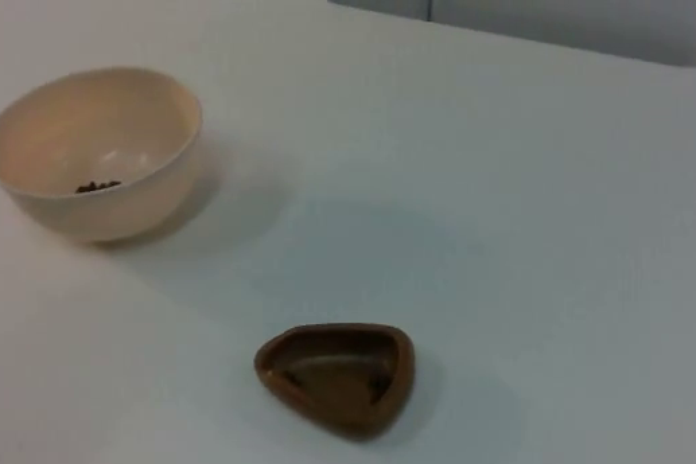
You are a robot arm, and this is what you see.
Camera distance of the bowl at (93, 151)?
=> ~61.6 cm
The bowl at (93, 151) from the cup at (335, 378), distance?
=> ~28.2 cm
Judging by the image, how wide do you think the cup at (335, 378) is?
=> ~8.9 cm
